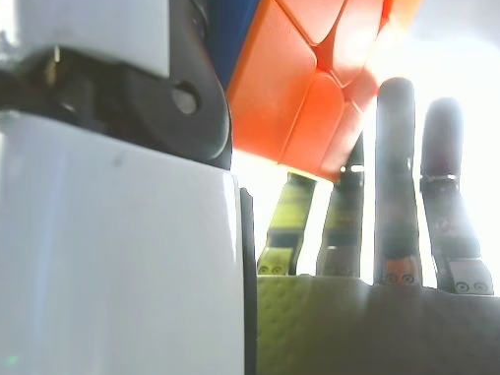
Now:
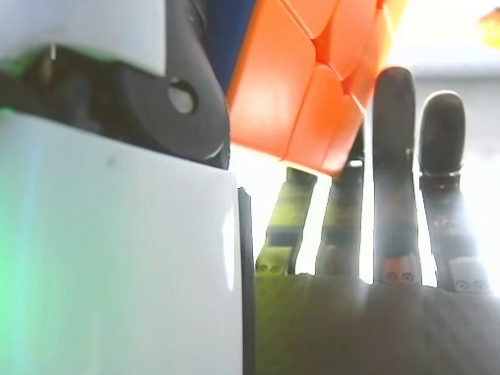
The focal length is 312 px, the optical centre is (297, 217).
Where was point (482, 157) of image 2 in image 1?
[444, 43]
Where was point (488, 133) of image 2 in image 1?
[453, 16]
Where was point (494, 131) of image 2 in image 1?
[459, 14]
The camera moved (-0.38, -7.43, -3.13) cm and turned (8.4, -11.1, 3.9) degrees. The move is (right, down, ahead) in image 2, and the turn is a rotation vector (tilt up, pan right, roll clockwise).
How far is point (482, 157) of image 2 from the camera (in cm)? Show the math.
Match in image 1: (444, 43)
Lens distortion: too large to triangulate
Depth by eye ≈ 30.9 cm
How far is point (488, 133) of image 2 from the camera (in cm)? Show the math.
Match in image 1: (453, 16)
Lens distortion: too large to triangulate
Depth by eye ≈ 30.6 cm
